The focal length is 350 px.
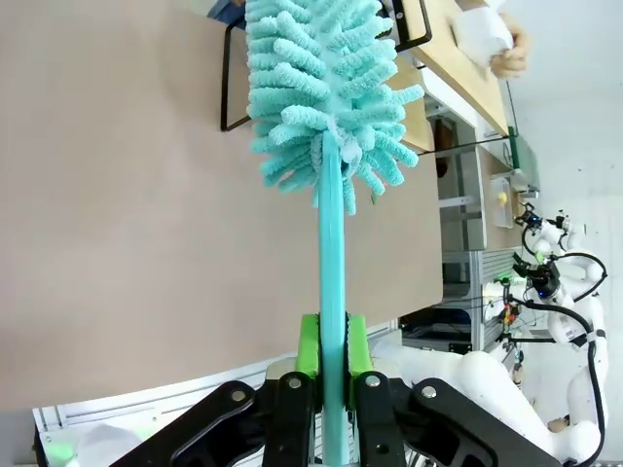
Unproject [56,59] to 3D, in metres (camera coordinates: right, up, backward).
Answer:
(-0.347, 0.242, -0.342)

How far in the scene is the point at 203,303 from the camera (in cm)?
50.5

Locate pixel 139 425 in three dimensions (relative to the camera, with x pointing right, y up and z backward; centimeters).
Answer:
(-31.2, -33.7, -52.0)

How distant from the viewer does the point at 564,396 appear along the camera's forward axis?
2.872 meters

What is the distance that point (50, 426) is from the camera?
0.409 metres

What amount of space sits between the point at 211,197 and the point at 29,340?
338 mm

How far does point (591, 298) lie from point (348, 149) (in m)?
1.075

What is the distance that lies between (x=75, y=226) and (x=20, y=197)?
0.277 feet

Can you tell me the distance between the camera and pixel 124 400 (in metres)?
0.516

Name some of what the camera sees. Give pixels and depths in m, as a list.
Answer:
- fluffy duster (326, 88): 0.146 m

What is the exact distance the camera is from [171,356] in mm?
459

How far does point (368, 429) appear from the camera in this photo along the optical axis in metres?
0.084

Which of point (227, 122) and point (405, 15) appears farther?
point (227, 122)

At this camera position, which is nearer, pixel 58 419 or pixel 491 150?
pixel 58 419

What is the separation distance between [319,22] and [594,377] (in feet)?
3.204

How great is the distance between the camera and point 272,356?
1.935ft

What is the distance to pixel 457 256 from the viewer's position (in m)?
1.970

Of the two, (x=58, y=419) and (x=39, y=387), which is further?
(x=58, y=419)
